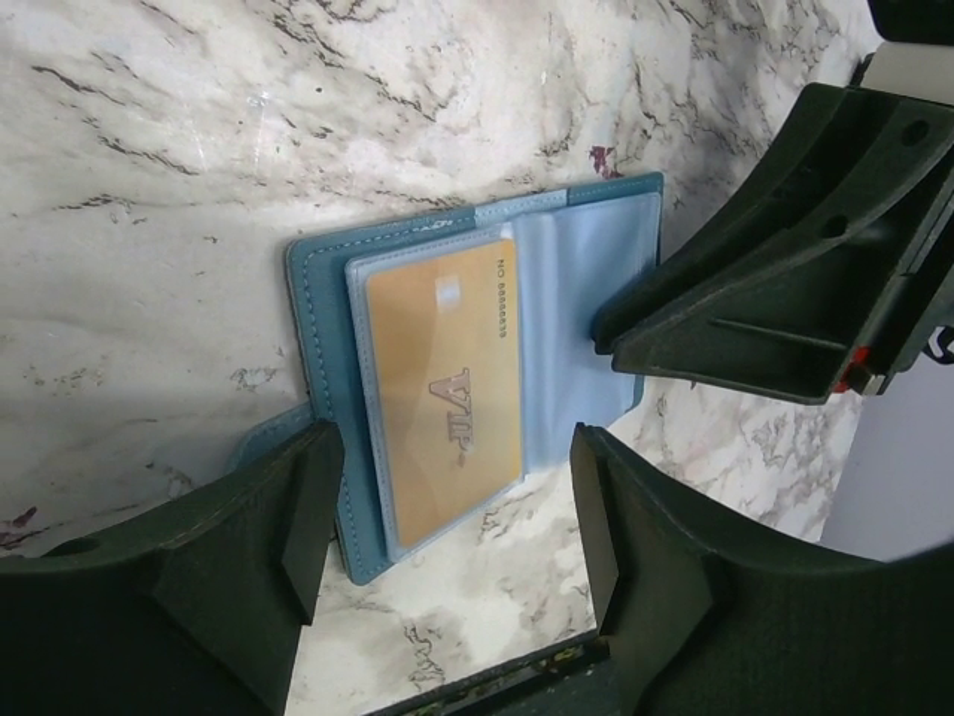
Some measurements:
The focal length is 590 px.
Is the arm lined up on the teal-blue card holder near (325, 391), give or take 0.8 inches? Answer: no
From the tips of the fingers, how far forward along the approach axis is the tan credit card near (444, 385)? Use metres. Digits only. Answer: 0.024
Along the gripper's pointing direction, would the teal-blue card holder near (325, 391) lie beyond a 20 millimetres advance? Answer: no
